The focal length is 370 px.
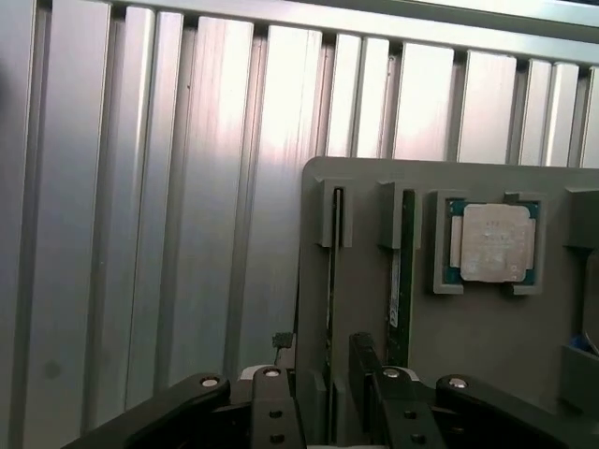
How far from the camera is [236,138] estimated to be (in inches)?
8.32

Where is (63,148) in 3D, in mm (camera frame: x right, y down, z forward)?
(-132, -45, 204)

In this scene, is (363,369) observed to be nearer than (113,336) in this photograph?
Yes

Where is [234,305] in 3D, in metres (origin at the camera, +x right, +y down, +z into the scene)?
(-0.037, 0.044, 0.214)

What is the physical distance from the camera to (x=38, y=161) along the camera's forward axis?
0.671 feet

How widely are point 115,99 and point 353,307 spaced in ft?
0.588

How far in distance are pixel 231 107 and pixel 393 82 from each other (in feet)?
0.317

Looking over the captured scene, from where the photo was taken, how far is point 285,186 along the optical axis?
0.701 feet

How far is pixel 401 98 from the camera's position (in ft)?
0.712

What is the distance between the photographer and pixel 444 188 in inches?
8.35

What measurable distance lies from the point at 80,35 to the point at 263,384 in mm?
215

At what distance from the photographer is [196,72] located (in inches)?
8.22

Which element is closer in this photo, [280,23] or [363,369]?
[363,369]

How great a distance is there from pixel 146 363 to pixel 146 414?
14.4cm

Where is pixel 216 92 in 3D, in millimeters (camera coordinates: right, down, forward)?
(-47, -78, 210)

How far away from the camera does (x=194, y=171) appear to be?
0.690ft

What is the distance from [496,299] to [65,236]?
0.828 ft

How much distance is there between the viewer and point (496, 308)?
217 mm

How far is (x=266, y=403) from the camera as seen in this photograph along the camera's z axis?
0.088 meters

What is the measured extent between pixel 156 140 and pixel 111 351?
124 millimetres

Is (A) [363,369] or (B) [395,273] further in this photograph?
(B) [395,273]
